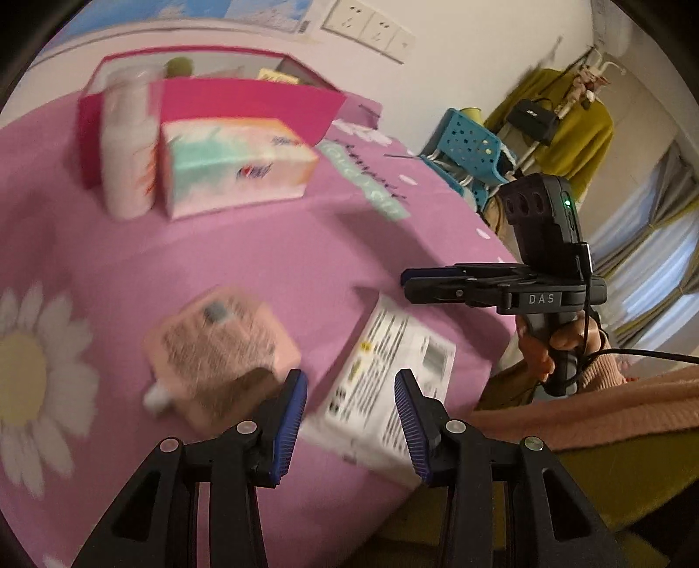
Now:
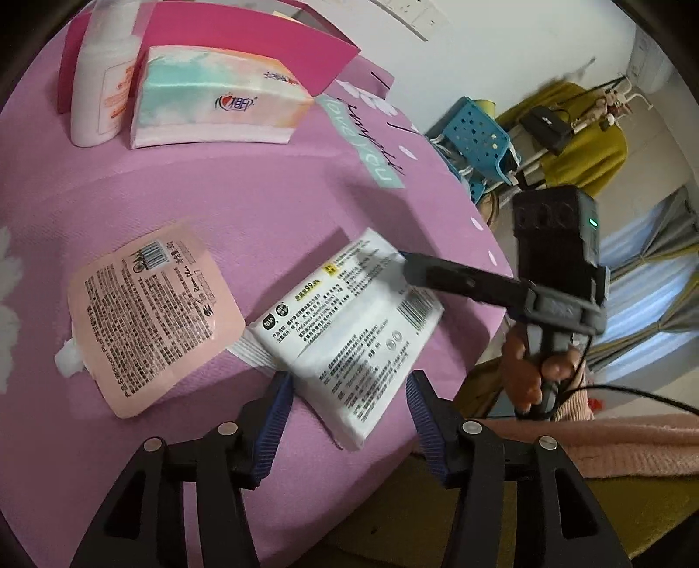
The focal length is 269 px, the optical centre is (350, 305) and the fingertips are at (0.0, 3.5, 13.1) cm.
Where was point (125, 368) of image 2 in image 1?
[210, 401]
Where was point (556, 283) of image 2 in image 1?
[549, 269]
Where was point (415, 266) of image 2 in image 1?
[409, 289]
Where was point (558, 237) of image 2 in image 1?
[540, 223]
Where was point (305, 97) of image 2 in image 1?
[311, 156]
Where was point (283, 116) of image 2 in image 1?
[296, 175]
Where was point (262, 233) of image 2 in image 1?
[300, 280]
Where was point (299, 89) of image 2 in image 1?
[304, 149]
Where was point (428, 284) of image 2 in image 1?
[429, 300]
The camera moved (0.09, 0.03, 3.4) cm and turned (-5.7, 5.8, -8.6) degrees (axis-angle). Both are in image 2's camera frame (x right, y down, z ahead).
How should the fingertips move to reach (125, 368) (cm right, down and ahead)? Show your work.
In image 1: (210, 401)
Lens distortion: too large to triangulate
Estimated depth ≈ 7.2 cm
Right of the camera ≈ -8.4 cm
Down from the camera ≈ 2.3 cm
Offset = (right, down, depth) - fingertips = (-8.4, 2.3, 7.2) - (0.0, 3.5, 13.1) = (-8.4, -1.2, -5.9) cm
Between the fingers? no
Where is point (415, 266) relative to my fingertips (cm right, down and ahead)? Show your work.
In image 1: (409, 289)
Lens distortion: too large to triangulate
Estimated depth ≈ 14.3 cm
Right of the camera = (x - centre x) · depth / focal length = (415 - 350) · 14.3 / 269 = 3.5 cm
Down from the camera = (y - centre y) · depth / focal length = (266 - 305) · 14.3 / 269 = -2.1 cm
Offset = (right, down, depth) - fingertips = (3.5, -2.1, 14.3) - (0.0, 3.5, 13.1) = (3.5, -5.6, 1.2) cm
Between the fingers? no
